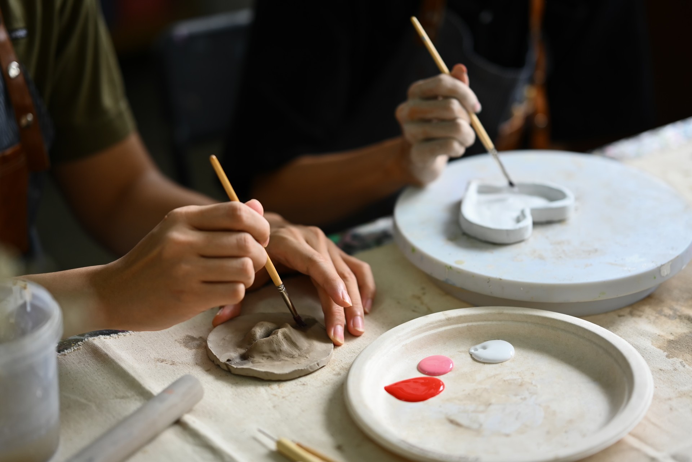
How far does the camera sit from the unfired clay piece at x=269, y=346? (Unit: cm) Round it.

68

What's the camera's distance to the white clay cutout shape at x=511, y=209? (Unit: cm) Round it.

81

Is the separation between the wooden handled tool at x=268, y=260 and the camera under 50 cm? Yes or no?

no

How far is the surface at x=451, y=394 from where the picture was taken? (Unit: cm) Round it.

65

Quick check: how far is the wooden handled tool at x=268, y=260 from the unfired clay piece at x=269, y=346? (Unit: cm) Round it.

6

